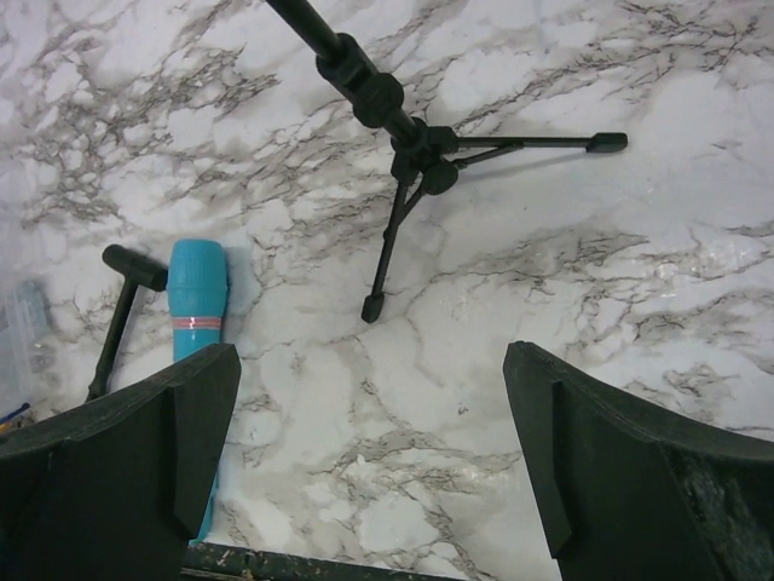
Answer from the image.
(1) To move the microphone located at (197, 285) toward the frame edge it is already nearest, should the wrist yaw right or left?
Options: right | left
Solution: right
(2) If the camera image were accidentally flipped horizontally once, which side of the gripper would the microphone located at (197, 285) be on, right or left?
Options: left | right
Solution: right
